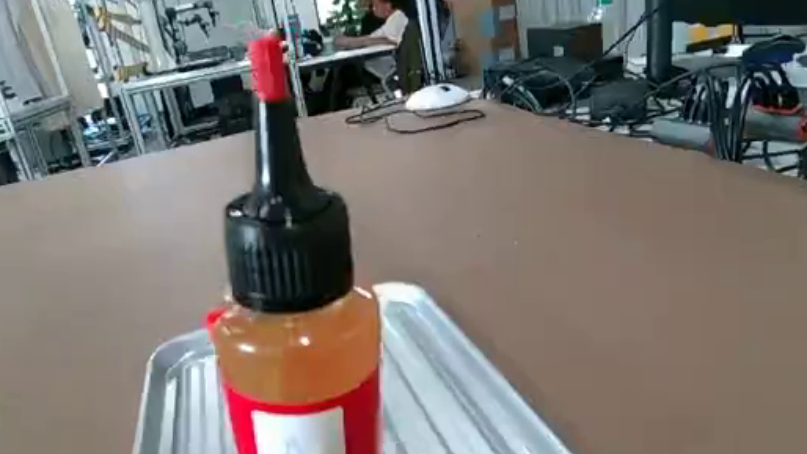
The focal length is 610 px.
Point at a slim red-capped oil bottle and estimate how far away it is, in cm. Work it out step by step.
Position in the image: (297, 333)
Opposite edges: (212, 337), (379, 333)
Size in the image = sqrt((379 - 212)**2 + (337 - 333)**2) = 167 px
Real size ~ 3.0 cm
Distance = focal length * real size / size in the image = 610 * 3.0 / 167 = 11.0 cm
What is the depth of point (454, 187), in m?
0.716
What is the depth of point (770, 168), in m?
0.608
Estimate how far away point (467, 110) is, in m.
1.141
